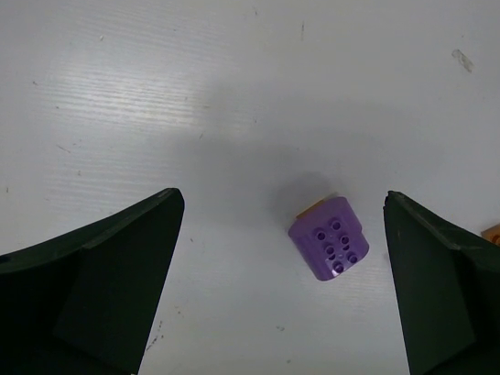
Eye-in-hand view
Query: is the purple lego at pixel (331,241) too wide for a gripper opening of 10 centimetres?
Result: No.
Query: Does the purple lego at pixel (331,241) have to move left or right to be centred horizontally in the picture?
Result: Left.
